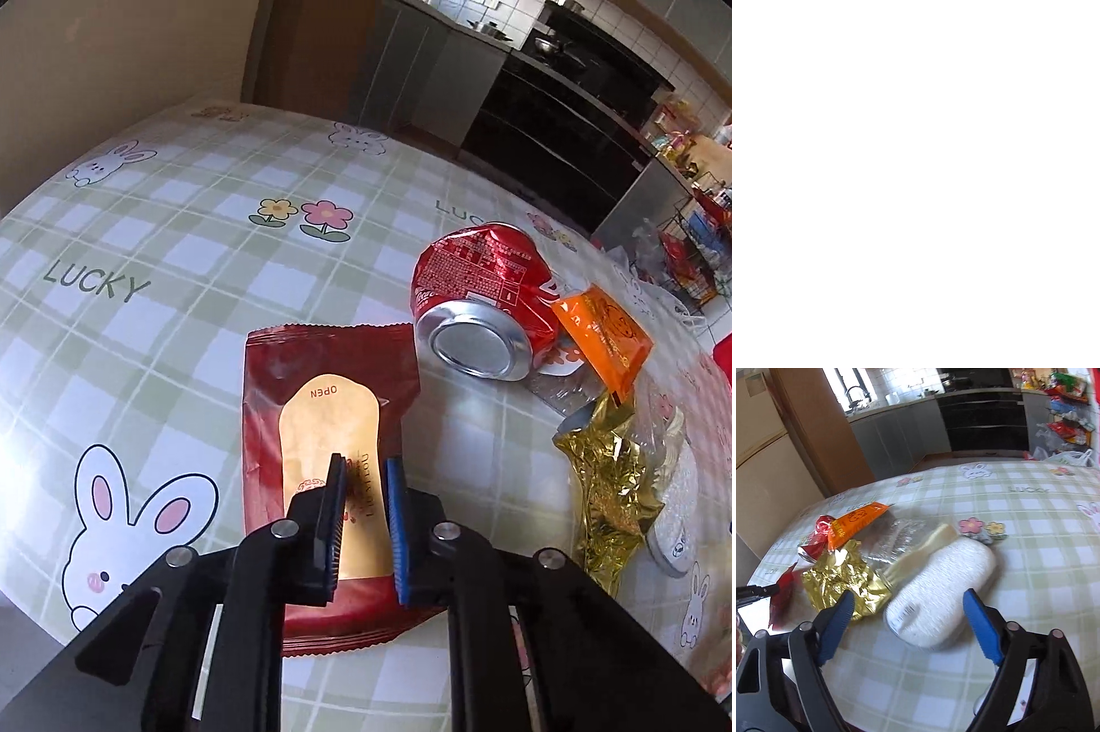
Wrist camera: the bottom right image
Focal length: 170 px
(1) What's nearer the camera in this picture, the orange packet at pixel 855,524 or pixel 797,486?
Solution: That's the orange packet at pixel 855,524.
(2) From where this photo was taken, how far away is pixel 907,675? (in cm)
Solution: Estimated at 14.1 centimeters.
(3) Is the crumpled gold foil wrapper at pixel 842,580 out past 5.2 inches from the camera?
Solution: yes
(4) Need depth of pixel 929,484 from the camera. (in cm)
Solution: Its depth is about 40.1 centimeters.
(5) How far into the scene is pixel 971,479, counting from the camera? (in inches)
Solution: Roughly 14.3 inches from the viewpoint.
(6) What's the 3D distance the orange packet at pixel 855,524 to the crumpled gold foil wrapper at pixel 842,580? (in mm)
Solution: 89 millimeters or so.
